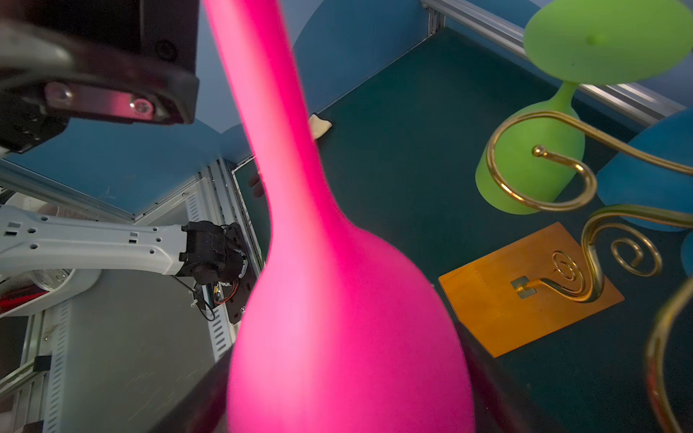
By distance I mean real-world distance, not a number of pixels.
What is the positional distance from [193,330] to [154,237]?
243 millimetres

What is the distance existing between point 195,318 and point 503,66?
2.900ft

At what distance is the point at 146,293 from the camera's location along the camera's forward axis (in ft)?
1.885

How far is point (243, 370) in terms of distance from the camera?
6.4 cm

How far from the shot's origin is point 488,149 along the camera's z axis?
0.436 ft

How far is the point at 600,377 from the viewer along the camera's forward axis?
0.326 metres

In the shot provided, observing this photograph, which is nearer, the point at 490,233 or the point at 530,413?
the point at 530,413

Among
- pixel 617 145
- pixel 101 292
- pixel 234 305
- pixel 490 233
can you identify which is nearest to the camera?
pixel 617 145

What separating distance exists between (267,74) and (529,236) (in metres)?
0.488

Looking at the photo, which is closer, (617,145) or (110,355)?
(617,145)

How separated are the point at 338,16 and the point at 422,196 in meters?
0.471

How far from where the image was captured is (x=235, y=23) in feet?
0.130

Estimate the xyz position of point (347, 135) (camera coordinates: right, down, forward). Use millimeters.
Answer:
(1, -159, 619)

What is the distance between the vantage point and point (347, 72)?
0.728 metres

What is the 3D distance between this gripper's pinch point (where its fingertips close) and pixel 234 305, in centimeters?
49.0

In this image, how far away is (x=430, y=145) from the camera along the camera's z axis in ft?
1.781

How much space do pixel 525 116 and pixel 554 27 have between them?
0.223 feet

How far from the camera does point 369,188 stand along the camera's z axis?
1.765 ft

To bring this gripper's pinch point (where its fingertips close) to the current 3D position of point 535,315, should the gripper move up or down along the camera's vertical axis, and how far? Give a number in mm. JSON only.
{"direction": "down", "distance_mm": 106}

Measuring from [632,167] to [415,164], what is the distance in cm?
32.7

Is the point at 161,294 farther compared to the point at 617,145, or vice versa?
the point at 161,294

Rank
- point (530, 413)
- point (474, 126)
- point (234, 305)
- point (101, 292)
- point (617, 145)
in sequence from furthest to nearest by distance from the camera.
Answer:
point (101, 292) > point (474, 126) > point (234, 305) > point (617, 145) > point (530, 413)

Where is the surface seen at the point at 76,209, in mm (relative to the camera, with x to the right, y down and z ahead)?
(-657, 15, 586)

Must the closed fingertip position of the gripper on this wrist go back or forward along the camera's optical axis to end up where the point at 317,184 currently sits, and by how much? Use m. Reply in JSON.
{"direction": "back", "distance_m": 0.044}

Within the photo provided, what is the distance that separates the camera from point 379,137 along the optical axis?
59.0cm

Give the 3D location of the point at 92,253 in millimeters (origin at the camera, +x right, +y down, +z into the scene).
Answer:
(-344, 64, 326)

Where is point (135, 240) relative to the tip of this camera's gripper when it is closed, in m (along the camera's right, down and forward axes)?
(-0.313, 0.001, 0.261)
